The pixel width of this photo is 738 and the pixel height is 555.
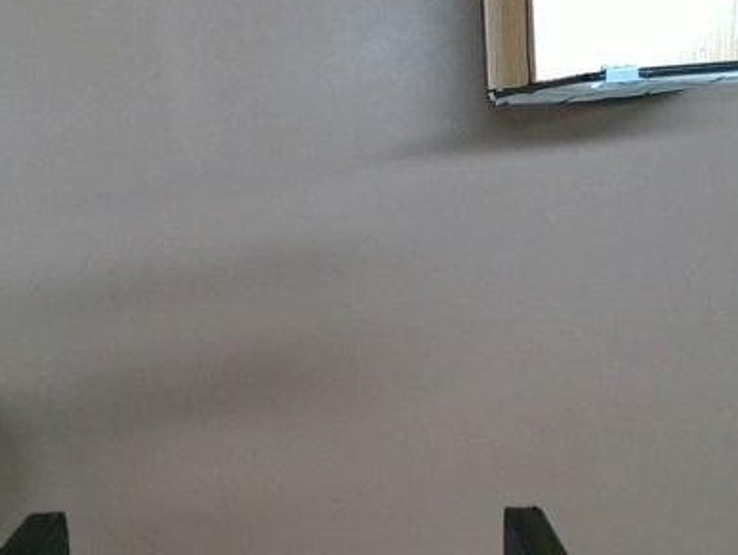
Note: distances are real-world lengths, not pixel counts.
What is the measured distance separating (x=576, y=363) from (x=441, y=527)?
0.620 ft

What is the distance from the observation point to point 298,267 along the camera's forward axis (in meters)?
0.614

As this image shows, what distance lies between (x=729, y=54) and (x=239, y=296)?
39.9cm

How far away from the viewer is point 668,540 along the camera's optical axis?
26.46 inches

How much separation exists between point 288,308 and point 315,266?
0.140ft

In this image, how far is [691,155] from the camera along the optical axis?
0.605 metres

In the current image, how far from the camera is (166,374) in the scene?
0.630m

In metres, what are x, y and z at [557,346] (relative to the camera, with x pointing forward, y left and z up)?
(0.633, -0.160, -0.058)

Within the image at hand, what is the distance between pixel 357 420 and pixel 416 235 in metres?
0.169

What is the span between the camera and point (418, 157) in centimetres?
59.9

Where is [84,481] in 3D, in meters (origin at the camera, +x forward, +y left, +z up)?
(0.647, 0.252, -0.181)

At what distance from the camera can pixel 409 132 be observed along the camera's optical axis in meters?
0.595

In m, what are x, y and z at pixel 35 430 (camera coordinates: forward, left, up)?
(0.636, 0.293, -0.134)

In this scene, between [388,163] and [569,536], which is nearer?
[388,163]

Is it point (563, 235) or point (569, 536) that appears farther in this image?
point (569, 536)

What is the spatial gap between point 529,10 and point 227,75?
25.7cm

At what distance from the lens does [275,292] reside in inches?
24.33

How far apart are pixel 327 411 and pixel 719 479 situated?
0.351 metres

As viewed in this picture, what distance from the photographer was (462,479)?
655mm

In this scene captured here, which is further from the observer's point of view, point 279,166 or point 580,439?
point 580,439

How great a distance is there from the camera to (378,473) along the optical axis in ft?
2.141
